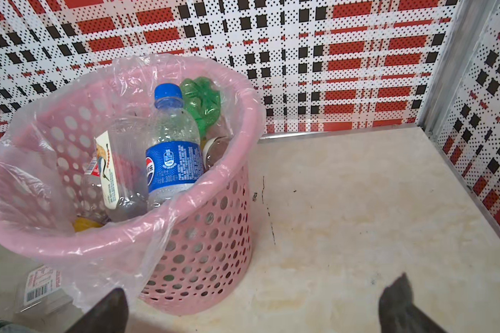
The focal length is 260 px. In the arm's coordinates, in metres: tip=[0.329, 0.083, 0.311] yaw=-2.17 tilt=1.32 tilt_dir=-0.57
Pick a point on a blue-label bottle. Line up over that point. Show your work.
Blue-label bottle: pixel (174, 159)
Where the gripper would land: below the image
Error right in the image ≈ -0.082 m
Error up in the image ≈ 0.151 m
Image right, in the arm's axes = (cos(yaw), sin(yaw)) = (cos(-2.17), sin(-2.17)) = (-0.564, -0.826)
Image up, in the arm's axes = (-sin(yaw), cos(yaw)) = (0.826, -0.564)
Move = error right × image right + error up × image up = -0.082 × (-0.564, -0.826) + 0.151 × (0.826, -0.564) = (0.171, -0.017) m
New position = tip + move = (0.329, 0.083) + (0.171, -0.017) = (0.500, 0.066) m
Distance to move = √(0.171² + (-0.017)²) = 0.172 m
Lined up before the move (within 0.02 m)? 0.172 ≥ 0.02, so no
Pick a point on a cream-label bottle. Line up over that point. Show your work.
Cream-label bottle: pixel (112, 171)
Where the gripper would land: below the image
Error right in the image ≈ -0.153 m
Error up in the image ≈ 0.156 m
Image right, in the arm's axes = (cos(yaw), sin(yaw)) = (cos(-2.17), sin(-2.17)) = (-0.564, -0.826)
Image up, in the arm's axes = (-sin(yaw), cos(yaw)) = (0.826, -0.564)
Move = error right × image right + error up × image up = -0.153 × (-0.564, -0.826) + 0.156 × (0.826, -0.564) = (0.215, 0.038) m
New position = tip + move = (0.329, 0.083) + (0.215, 0.038) = (0.544, 0.121) m
Distance to move = √(0.215² + 0.038²) = 0.218 m
Lined up before the move (within 0.02 m)? 0.218 ≥ 0.02, so no
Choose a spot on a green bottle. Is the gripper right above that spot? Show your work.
Green bottle: pixel (201, 99)
Where the gripper would land: below the image
Error right in the image ≈ -0.065 m
Error up in the image ≈ 0.241 m
Image right, in the arm's axes = (cos(yaw), sin(yaw)) = (cos(-2.17), sin(-2.17)) = (-0.564, -0.826)
Image up, in the arm's axes = (-sin(yaw), cos(yaw)) = (0.826, -0.564)
Move = error right × image right + error up × image up = -0.065 × (-0.564, -0.826) + 0.241 × (0.826, -0.564) = (0.236, -0.082) m
New position = tip + move = (0.329, 0.083) + (0.236, -0.082) = (0.565, 0.001) m
Distance to move = √(0.236² + (-0.082)²) = 0.250 m
Lined up (within 0.02 m)? 0.250 ≥ 0.02, so no
